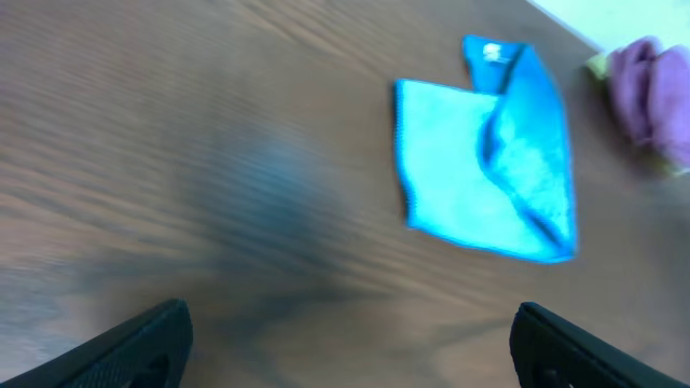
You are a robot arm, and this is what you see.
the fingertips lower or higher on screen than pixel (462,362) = higher
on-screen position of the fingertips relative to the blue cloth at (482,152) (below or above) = below
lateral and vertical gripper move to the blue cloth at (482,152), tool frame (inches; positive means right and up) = [+4.7, -1.2]
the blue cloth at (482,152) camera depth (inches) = 12.1
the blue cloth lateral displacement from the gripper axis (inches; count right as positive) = +4.7
